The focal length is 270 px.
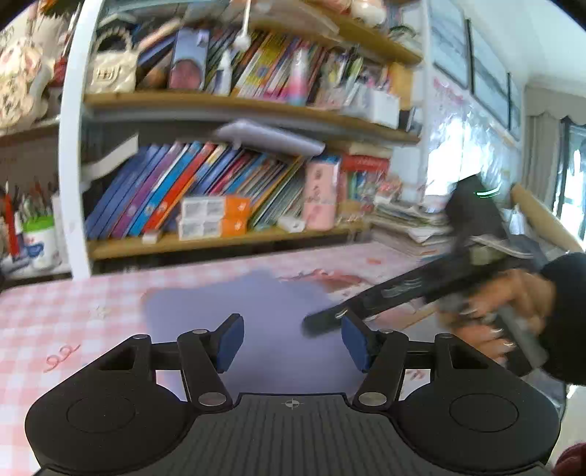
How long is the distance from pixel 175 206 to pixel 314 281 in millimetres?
326

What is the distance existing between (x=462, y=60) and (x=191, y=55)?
1.72 metres

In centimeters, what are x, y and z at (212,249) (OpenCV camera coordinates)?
(-17.4, -0.6, 57.4)

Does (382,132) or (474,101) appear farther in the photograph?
(474,101)

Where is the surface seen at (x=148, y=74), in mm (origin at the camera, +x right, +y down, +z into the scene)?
(-290, -358, 404)

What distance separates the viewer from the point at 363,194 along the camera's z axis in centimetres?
78.0

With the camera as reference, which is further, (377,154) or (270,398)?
(377,154)

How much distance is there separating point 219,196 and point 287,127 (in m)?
0.27

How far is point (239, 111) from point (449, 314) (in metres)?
0.56

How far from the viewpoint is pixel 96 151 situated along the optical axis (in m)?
0.47

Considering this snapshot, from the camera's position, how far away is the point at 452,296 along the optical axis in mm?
186

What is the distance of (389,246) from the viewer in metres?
0.71

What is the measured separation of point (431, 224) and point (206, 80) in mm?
615

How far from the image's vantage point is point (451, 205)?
0.671 feet

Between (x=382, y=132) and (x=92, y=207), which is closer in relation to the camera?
(x=92, y=207)

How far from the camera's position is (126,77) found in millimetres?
346

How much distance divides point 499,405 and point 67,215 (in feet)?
1.79

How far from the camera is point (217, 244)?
1.776 ft

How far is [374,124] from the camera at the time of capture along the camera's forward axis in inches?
25.50

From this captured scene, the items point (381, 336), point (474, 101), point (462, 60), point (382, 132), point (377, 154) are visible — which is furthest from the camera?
point (474, 101)

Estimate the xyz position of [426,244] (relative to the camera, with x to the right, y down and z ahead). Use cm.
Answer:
(31.9, -2.1, 60.2)

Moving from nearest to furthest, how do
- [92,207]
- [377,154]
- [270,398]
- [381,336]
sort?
[270,398] < [381,336] < [92,207] < [377,154]

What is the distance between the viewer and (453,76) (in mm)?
1178
